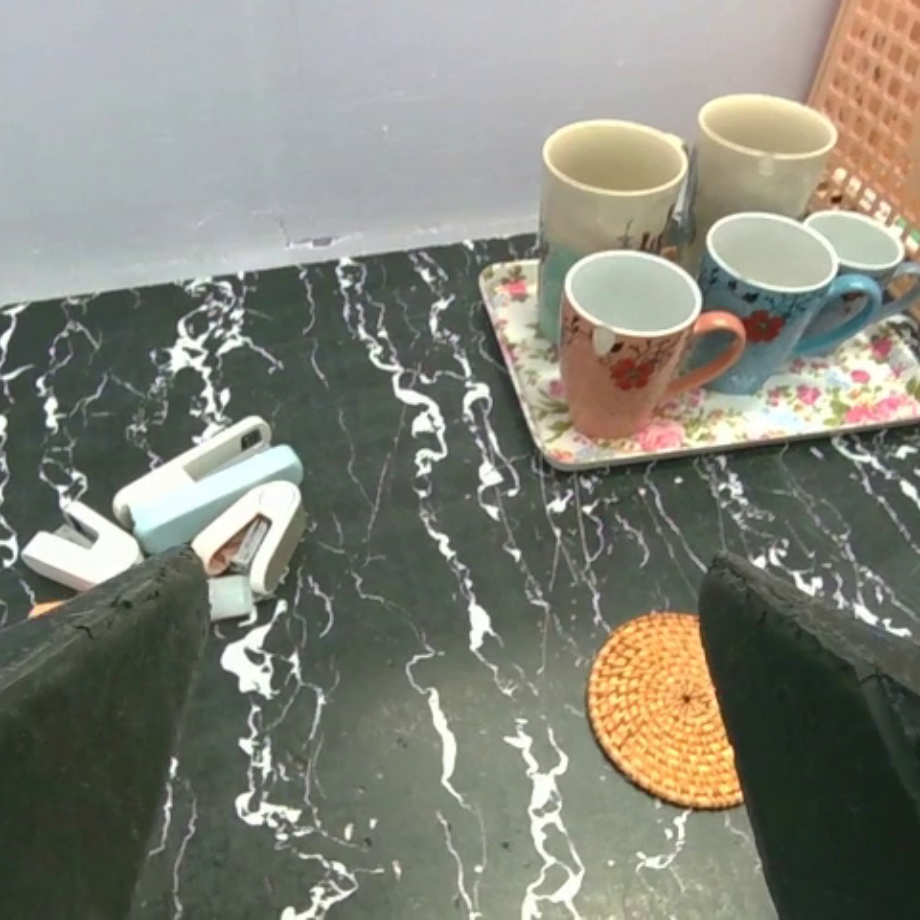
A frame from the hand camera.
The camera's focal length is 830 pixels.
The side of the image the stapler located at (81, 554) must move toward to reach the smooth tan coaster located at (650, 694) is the right.
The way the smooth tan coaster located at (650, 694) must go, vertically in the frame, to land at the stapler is up.
